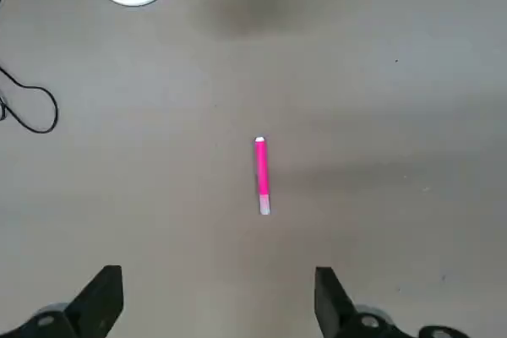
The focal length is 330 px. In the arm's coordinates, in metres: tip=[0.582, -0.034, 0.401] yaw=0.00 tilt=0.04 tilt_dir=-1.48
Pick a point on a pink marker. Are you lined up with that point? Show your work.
Pink marker: at (259, 141)
Spot straight below the gripper: (236, 155)
Error right in the picture ≈ 0.039 m
Error up in the picture ≈ 0.025 m
Picture right, in the arm's axes = (cos(yaw), sin(yaw)) = (cos(0.00), sin(0.00)) = (1.000, 0.000)
Picture up, in the arm's axes = (-sin(yaw), cos(yaw)) = (0.000, 1.000)
Move = error right × picture right + error up × picture up = 0.039 × (1.000, 0.000) + 0.025 × (0.000, 1.000) = (0.039, 0.025) m
New position = tip + move = (0.582, -0.034) + (0.039, 0.025) = (0.621, -0.009) m
Length of the move = √(0.039² + 0.025²) = 0.046 m
Lined up (within 0.02 m)? 0.046 ≥ 0.02, so no
